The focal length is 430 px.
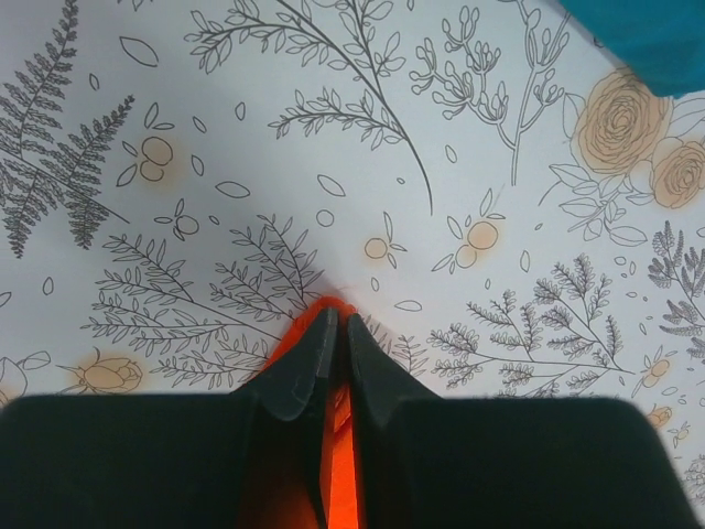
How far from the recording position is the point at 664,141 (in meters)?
0.17

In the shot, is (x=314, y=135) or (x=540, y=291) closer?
(x=314, y=135)

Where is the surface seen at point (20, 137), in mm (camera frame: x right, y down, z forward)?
(-91, -37, 120)

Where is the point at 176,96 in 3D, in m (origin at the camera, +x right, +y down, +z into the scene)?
(-0.048, -0.050, 0.124)

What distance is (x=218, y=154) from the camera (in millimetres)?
133

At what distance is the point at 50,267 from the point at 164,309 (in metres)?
0.04

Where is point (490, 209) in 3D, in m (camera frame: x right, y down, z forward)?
(0.055, -0.022, 0.161)

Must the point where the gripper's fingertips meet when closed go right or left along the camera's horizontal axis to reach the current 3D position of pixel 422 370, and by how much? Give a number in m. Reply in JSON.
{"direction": "right", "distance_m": 0.035}

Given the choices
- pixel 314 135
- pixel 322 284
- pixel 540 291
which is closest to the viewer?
pixel 314 135

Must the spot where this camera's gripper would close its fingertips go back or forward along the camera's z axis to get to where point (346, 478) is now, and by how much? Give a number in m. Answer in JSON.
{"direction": "forward", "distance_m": 0.021}

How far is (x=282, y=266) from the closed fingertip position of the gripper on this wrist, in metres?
0.03

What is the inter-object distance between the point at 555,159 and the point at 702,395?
183mm

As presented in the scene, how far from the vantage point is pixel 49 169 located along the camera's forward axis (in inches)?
4.89

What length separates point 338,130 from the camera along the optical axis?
137 mm

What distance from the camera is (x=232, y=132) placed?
131mm

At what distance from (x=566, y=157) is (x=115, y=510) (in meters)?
0.17

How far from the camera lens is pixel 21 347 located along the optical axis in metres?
0.14

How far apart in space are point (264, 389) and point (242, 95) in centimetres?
8.8

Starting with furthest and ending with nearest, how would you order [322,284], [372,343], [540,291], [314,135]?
[540,291] > [322,284] > [314,135] > [372,343]

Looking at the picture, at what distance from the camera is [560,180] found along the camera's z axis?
0.530 feet

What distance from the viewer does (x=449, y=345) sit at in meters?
0.18

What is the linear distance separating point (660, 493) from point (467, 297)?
14.8cm

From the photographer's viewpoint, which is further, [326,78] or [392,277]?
[392,277]

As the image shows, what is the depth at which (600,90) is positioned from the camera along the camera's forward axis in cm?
15.1

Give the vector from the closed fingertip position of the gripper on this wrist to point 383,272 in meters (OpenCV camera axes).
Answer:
(0.016, -0.016, 0.013)

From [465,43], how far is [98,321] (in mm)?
151
